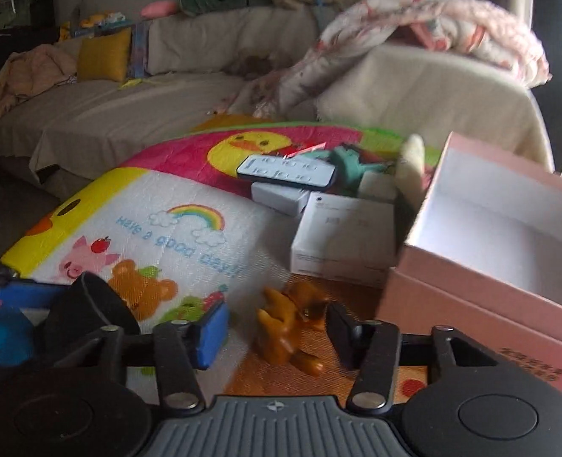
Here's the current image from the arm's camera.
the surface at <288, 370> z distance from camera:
16.0cm
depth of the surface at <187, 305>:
19.4cm
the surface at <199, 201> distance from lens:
27.9cm
